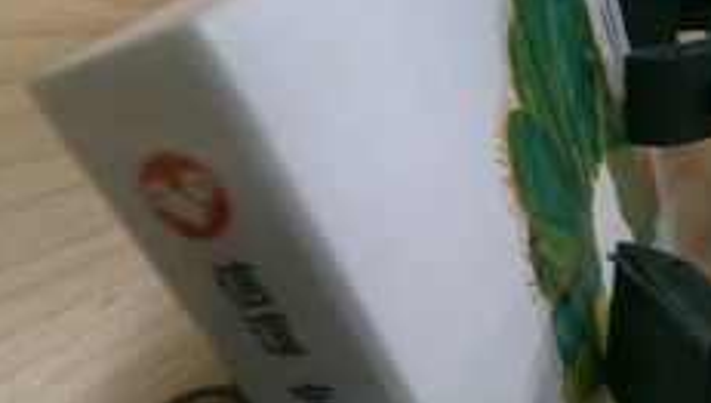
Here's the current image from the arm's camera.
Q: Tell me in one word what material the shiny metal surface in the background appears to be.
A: Wood
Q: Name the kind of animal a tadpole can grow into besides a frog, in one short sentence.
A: A tadpole can also grow into a toad.
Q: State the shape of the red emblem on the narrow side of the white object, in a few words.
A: Round, like a circle
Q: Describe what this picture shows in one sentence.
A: A white book or box with a red emblem, dark lettering and a green illustration is beside black gripper fingers, above a light wooden surface.
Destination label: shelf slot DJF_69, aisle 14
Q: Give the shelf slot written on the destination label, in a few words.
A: Shelf slot DJF_69
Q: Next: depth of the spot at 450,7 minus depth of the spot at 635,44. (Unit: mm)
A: -136 mm.
